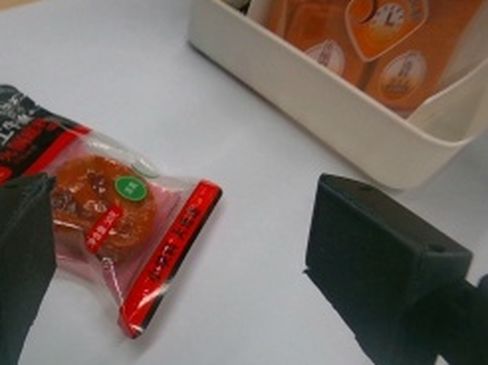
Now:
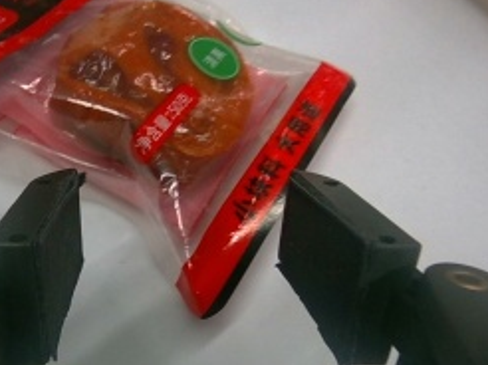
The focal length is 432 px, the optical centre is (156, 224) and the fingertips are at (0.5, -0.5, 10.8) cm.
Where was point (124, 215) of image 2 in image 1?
[84, 285]
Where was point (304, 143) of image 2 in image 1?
[189, 232]
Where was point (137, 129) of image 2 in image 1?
[87, 234]
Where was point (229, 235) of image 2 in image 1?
[145, 290]
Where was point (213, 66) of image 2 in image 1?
[130, 193]
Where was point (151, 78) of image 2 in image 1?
[94, 203]
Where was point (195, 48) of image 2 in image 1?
[119, 183]
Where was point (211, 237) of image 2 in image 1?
[135, 292]
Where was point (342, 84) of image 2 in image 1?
[214, 192]
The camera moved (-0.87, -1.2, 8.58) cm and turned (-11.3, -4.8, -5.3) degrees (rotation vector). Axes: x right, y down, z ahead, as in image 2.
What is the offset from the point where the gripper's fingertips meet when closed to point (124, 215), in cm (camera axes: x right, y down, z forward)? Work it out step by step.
Same point in image 1: (84, 285)
Lens distortion: small
Corrected for the turn = (84, 285) rotated by (11.3, 4.8, 5.3) degrees = (120, 194)
Shift in y = 194 - 215 = -21 px
Pixels from centre = 194 - 224 = -30 px
Depth = (focal length * move down - pixels from centre * move ahead) / shift = (432 * (-1.2) - (-30) * 8.58) / (-21) = (-518.4 - (-257.4)) / (-21) = -261 / (-21) = 12.4 cm
Right of the camera = (x - centre x) * depth / focal length = (124 - 156) * 12.4 / 432 = -0.9 cm
Down from the camera = (y - centre y) * depth / focal length = (215 - 224) * 12.4 / 432 = -0.3 cm
Offset = (right, down, depth) - fingertips = (-0.9, -0.3, 12.4) - (0.5, -0.5, 10.8) = (-1.4, 0.2, 1.6) cm
Would closing now pinch that exact spot? maybe
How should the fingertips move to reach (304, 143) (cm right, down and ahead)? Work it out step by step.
Same point in image 1: (189, 232)
Lens distortion: small
Corrected for the turn = (189, 232) rotated by (11.3, 4.8, 5.3) degrees = (230, 151)
Shift in x = 230 - 304 = -74 px
Pixels from centre = 230 - 156 = 74 px
Depth = (focal length * move right - pixels from centre * move ahead) / shift = (432 * (-0.87) - 74 * 8.58) / (-74) = (-375.84 - 634.92) / (-74) = -1010.76 / (-74) = 13.7 cm
Right of the camera = (x - centre x) * depth / focal length = (304 - 156) * 13.7 / 432 = 4.7 cm
Down from the camera = (y - centre y) * depth / focal length = (143 - 224) * 13.7 / 432 = -2.6 cm
Offset = (right, down, depth) - fingertips = (4.7, -2.6, 13.7) - (0.5, -0.5, 10.8) = (4.2, -2.1, 2.9) cm
Would closing now pinch that exact spot? no
